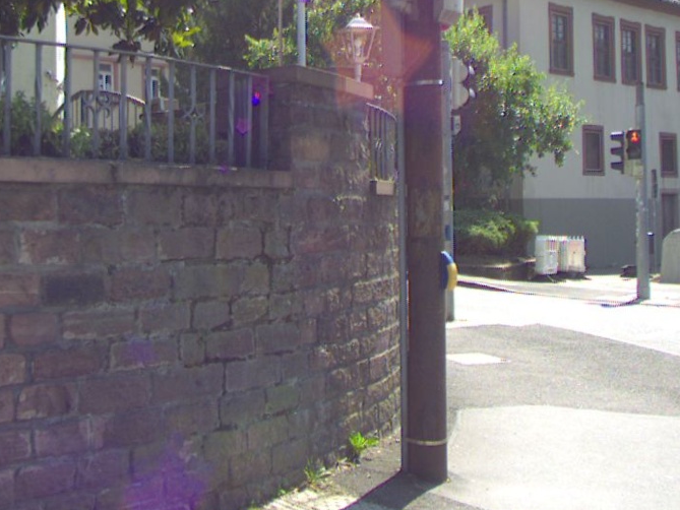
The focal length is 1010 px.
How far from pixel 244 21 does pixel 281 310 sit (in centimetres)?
2739

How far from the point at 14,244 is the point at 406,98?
238 cm

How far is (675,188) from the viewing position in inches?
1624

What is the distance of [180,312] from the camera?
428 cm

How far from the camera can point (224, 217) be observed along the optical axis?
4449 mm

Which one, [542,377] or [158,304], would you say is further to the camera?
[542,377]

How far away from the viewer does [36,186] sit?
3.70 meters

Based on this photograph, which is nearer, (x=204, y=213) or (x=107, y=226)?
(x=107, y=226)

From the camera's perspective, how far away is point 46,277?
3.73 m

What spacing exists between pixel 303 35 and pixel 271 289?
4.92 ft

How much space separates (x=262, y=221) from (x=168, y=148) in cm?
59

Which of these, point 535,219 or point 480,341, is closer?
point 480,341

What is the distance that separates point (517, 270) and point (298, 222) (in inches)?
803

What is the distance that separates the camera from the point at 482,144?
29228 millimetres

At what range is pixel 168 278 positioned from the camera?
13.8ft

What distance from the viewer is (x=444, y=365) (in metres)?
8.96

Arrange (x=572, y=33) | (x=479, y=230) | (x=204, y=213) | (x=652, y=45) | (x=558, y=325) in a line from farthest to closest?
(x=652, y=45), (x=572, y=33), (x=479, y=230), (x=558, y=325), (x=204, y=213)

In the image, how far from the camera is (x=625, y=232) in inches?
1519

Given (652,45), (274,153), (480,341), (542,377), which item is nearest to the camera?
(274,153)

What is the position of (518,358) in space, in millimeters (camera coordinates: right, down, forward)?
(1609, 904, 9693)

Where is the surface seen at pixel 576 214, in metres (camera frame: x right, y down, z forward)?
(7.98, -1.35, 36.27)

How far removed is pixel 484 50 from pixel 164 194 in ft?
81.3

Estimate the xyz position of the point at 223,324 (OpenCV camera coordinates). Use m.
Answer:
(-0.53, 0.30, 4.47)
